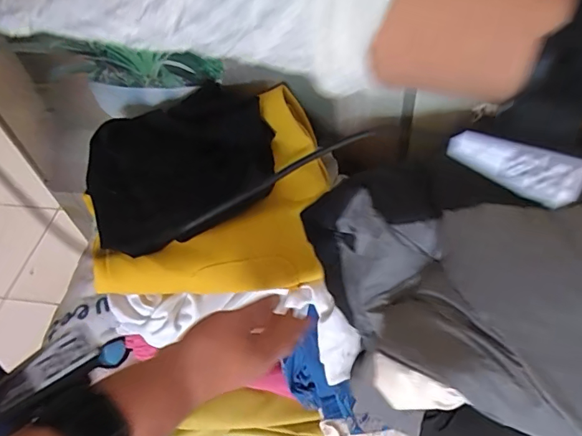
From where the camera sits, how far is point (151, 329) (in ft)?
1.776

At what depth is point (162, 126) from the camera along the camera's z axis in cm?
58.7

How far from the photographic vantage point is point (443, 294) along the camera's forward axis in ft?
1.280

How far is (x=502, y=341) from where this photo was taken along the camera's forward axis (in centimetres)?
34.5

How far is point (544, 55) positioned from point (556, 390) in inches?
8.95

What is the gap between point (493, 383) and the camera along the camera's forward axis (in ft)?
1.099

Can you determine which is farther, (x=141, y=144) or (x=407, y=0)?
(x=141, y=144)

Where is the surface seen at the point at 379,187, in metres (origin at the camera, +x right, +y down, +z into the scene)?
(0.090, -0.031, 0.474)

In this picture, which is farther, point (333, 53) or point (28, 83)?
point (28, 83)

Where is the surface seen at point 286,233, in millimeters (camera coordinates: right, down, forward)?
(-4, 17, 513)

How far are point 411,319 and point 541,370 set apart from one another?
103 mm

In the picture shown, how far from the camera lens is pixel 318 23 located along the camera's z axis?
0.215m

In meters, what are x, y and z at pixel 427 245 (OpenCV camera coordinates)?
(0.126, 0.025, 0.432)

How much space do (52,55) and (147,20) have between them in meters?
0.456

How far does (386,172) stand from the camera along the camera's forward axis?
478mm

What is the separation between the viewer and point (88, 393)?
0.996 ft

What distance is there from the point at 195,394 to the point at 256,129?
0.319m

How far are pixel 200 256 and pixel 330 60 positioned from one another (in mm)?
325

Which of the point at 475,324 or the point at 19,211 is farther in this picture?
the point at 19,211

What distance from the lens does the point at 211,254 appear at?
1.669ft

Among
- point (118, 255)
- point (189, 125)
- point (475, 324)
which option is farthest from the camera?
point (189, 125)

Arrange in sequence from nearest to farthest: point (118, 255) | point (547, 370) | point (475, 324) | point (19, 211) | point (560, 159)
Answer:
point (560, 159) → point (547, 370) → point (475, 324) → point (118, 255) → point (19, 211)
